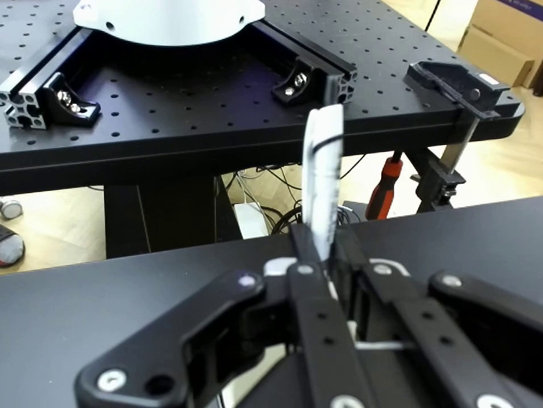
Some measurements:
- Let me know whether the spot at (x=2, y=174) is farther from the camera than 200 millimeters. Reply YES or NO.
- YES
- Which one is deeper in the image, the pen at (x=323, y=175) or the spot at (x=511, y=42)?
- The spot at (x=511, y=42)
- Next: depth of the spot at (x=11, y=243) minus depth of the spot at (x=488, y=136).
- Approx. 774 millimeters
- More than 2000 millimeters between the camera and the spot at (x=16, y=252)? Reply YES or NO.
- NO
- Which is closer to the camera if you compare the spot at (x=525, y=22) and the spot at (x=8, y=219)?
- The spot at (x=8, y=219)
